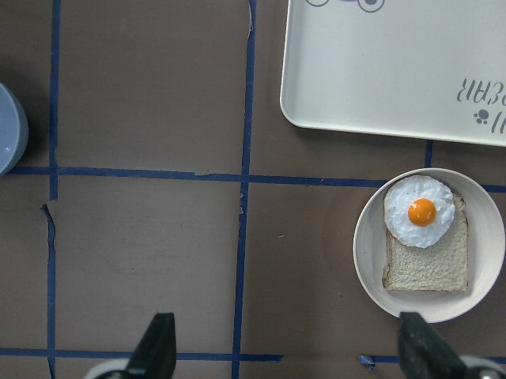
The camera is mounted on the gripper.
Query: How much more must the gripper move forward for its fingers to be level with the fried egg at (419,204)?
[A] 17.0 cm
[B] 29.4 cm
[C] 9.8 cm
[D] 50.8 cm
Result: [B]
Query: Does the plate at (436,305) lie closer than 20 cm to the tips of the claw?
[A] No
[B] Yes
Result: [A]
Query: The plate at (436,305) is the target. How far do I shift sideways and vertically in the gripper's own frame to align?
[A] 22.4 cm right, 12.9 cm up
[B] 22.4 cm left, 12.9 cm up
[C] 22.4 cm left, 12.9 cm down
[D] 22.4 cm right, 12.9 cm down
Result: [D]
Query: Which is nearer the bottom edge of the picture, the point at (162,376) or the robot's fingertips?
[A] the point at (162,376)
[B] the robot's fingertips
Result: [A]
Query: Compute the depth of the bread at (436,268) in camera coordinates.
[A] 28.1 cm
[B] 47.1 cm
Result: [B]
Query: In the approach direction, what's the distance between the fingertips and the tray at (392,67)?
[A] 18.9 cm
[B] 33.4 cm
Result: [B]
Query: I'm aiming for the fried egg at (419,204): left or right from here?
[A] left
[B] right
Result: [B]
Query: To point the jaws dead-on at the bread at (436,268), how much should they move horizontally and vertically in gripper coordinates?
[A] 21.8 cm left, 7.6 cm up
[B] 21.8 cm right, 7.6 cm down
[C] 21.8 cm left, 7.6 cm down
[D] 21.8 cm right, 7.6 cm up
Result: [B]
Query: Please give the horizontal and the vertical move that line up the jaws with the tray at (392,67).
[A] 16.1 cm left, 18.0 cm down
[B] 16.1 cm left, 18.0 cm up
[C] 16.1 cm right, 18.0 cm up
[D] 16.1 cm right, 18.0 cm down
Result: [C]
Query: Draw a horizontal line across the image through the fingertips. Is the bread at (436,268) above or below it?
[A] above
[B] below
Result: [A]
